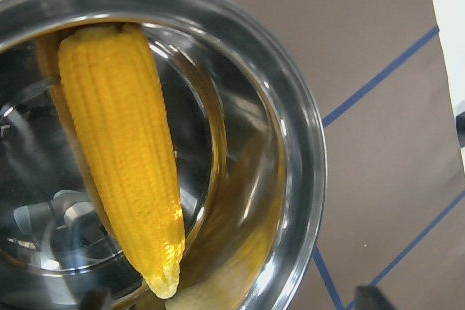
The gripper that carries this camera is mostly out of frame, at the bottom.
side offset from the jaws to the corn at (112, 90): left by 5.3 cm
the corn height off gripper centerline, wrist view: up by 7.3 cm
TCP approach distance the corn: 7.8 cm
